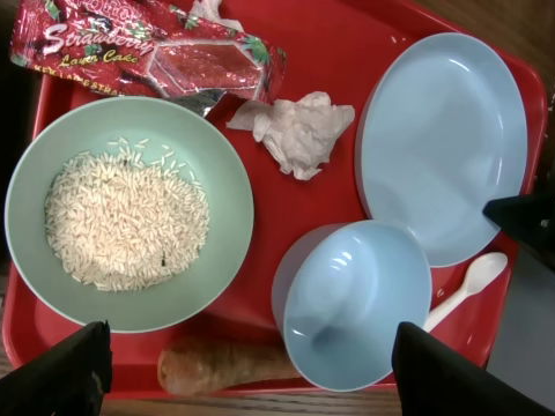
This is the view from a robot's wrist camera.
Prompt: Which side of the fingers is the carrot-like stick located at x=204, y=365 on, and how far over? Don't use digits.
Response: Left thirty millimetres.

Prompt: If the end effector travels 40 millimetres straight along where it's pointed, does it stop short of the carrot-like stick located at x=204, y=365?
Response: Yes.

Prompt: how far is the carrot-like stick located at x=204, y=365 off the gripper line vertically in the hand cam
Don't use digits.
Response: Down one hundred nine millimetres.

